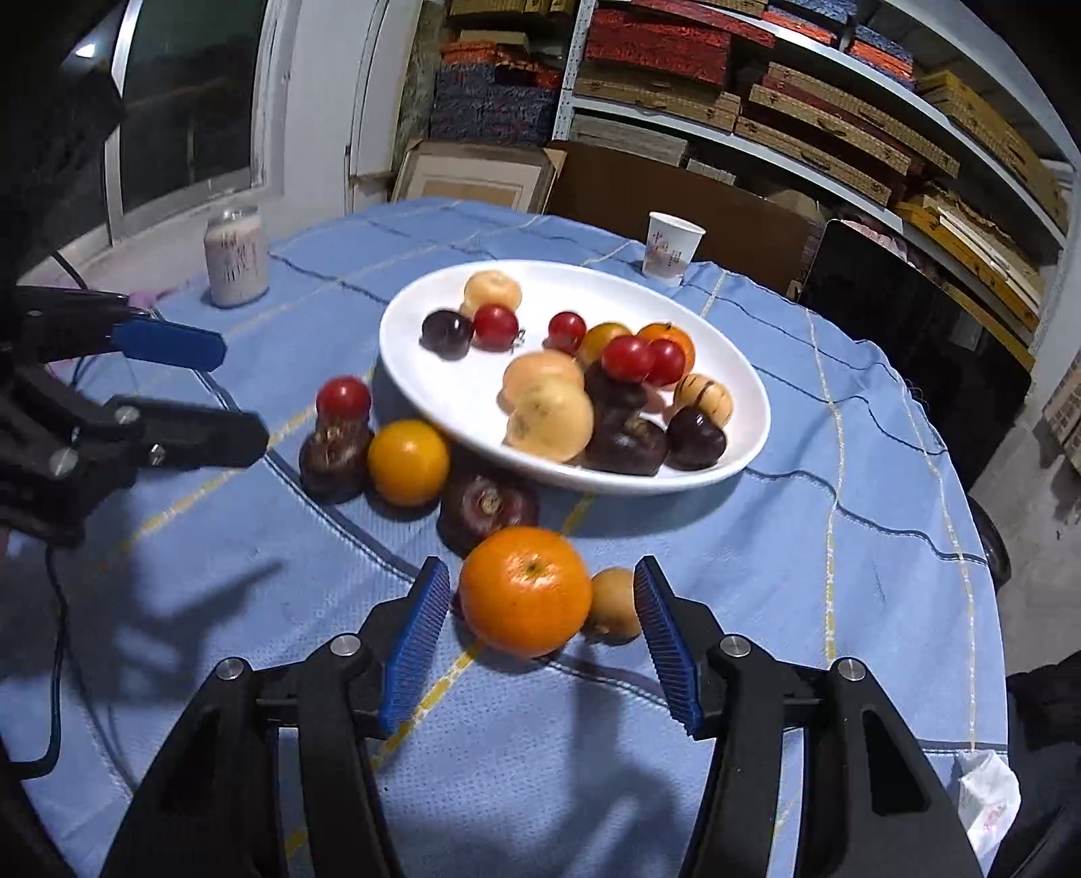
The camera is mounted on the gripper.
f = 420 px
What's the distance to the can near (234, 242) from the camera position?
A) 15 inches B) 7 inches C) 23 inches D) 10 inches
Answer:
D)
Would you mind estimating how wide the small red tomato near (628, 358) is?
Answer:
1 inch
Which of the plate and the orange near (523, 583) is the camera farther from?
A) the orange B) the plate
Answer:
B)
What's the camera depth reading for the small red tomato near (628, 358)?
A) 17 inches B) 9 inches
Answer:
B)
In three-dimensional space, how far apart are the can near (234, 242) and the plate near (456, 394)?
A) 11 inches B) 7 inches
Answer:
A)
